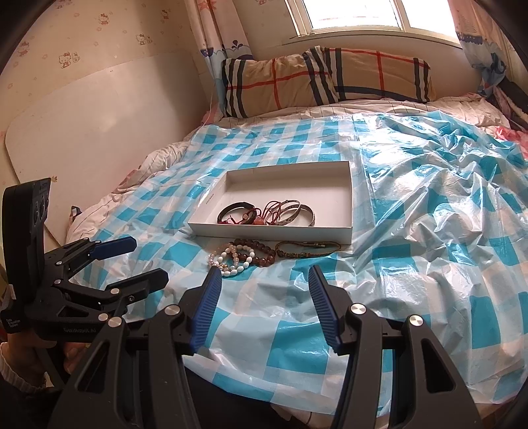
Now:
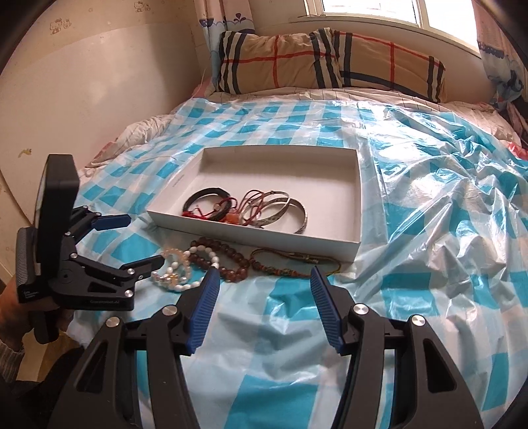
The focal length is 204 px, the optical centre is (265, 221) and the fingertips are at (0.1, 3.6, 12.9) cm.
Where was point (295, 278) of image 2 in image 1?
[309, 257]
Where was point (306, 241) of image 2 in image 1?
[315, 231]
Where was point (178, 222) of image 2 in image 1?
[216, 229]
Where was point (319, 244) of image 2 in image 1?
[325, 232]
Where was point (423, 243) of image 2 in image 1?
[402, 223]
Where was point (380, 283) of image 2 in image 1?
[371, 255]
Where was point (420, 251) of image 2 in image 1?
[399, 229]
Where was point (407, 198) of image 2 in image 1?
[391, 193]
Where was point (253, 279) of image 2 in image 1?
[279, 262]
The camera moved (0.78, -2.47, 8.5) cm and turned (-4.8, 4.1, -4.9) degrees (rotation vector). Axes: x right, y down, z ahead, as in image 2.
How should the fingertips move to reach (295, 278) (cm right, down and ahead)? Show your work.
In image 1: (309, 257)
Lens distortion: small
Corrected for the turn = (309, 257) rotated by (4.8, -4.1, 4.9) degrees = (291, 242)
Disparity in y = 242 - 278 = -36 px
Pixels from centre = 242 - 221 = 21 px
Depth = (focal length · move down - pixels from centre · move ahead) / disparity = (204 · (-2.47) - 21 · 8.5) / (-36) = (-503.88 - 178.5) / (-36) = -682.38 / (-36) = 19.0 cm
Right of the camera ≈ 2.9 cm
Down from the camera ≈ 5.5 cm
From the fingertips = (right, down, depth) - fingertips = (2.9, 5.5, 19.0) - (0.1, 3.6, 12.9) = (2.8, 1.9, 6.1) cm
Between the fingers? no
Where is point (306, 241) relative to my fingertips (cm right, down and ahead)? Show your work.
In image 1: (315, 231)
Lens distortion: small
Corrected for the turn = (315, 231) rotated by (4.8, -4.1, 4.9) degrees = (299, 217)
Disparity in y = 217 - 241 = -24 px
Pixels from centre = 217 - 221 = -4 px
Depth = (focal length · move down - pixels from centre · move ahead) / disparity = (204 · (-2.47) - (-4) · 8.5) / (-24) = (-503.88 - (-34)) / (-24) = -469.88 / (-24) = 19.6 cm
Right of the camera = (x - centre x) · depth / focal length = (306 - 265) · 19.6 / 204 = 3.9 cm
Down from the camera = (y - centre y) · depth / focal length = (241 - 221) · 19.6 / 204 = 1.9 cm
From the fingertips = (right, down, depth) - fingertips = (3.9, 1.9, 19.6) - (0.1, 3.6, 12.9) = (3.8, -1.7, 6.7) cm
Between the fingers? no
